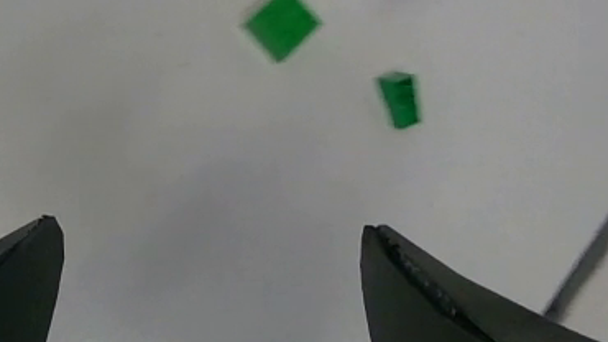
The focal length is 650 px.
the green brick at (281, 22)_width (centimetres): 3.5
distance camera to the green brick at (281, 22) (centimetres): 37.7
